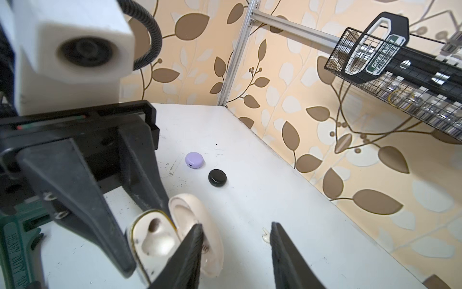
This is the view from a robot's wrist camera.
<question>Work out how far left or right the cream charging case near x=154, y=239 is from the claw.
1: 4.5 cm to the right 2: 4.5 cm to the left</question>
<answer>2</answer>
